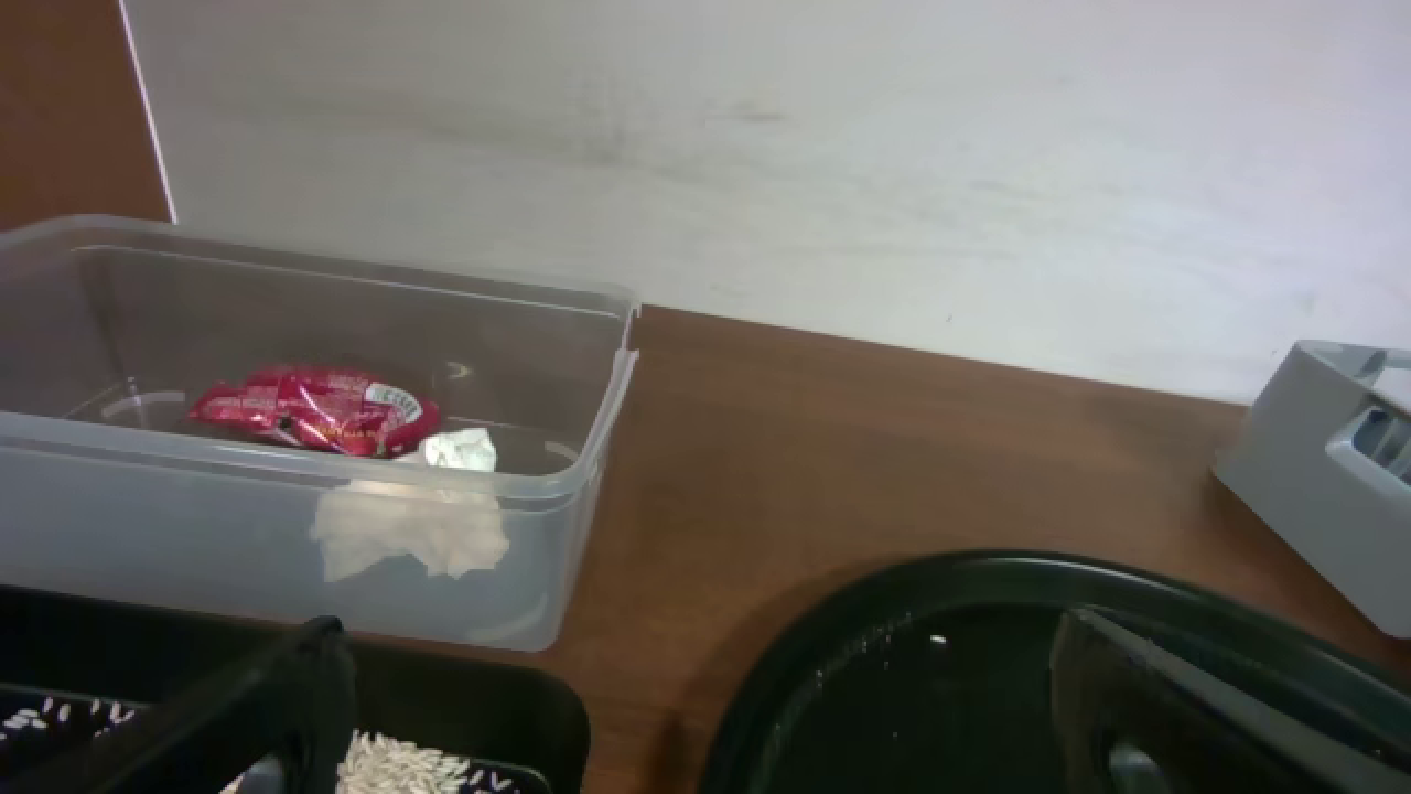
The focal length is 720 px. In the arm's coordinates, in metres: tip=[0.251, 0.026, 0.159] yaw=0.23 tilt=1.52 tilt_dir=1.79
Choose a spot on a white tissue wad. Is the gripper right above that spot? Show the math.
White tissue wad: at (380, 519)
Where the gripper would land: below the picture
Gap right in the picture ≈ -0.100 m
Gap up in the picture ≈ 0.127 m
Picture right, in the arm's axes = (cos(yaw), sin(yaw)) = (cos(0.23), sin(0.23)) = (0.974, 0.228)
Picture up, in the arm's axes = (-sin(yaw), cos(yaw)) = (-0.228, 0.974)
Move = gap right × picture right + gap up × picture up = -0.100 × (0.974, 0.228) + 0.127 × (-0.228, 0.974) = (-0.126, 0.101) m
Target = tip + move = (0.251, 0.026) + (-0.126, 0.101) = (0.125, 0.127) m
Length of the move = √((-0.126)² + 0.101²) = 0.161 m
Lined up (within 0.02 m)? 0.161 ≥ 0.02, so no
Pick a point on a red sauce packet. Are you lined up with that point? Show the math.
Red sauce packet: at (325, 409)
Where the gripper would land: below the picture
Gap right in the picture ≈ -0.188 m
Gap up in the picture ≈ 0.265 m
Picture right, in the arm's axes = (cos(yaw), sin(yaw)) = (cos(0.23), sin(0.23)) = (0.974, 0.228)
Picture up, in the arm's axes = (-sin(yaw), cos(yaw)) = (-0.228, 0.974)
Move = gap right × picture right + gap up × picture up = -0.188 × (0.974, 0.228) + 0.265 × (-0.228, 0.974) = (-0.244, 0.215) m
Target = tip + move = (0.251, 0.026) + (-0.244, 0.215) = (0.007, 0.241) m
Length of the move = √((-0.244)² + 0.215²) = 0.325 m
Lined up (within 0.02 m)? 0.325 ≥ 0.02, so no
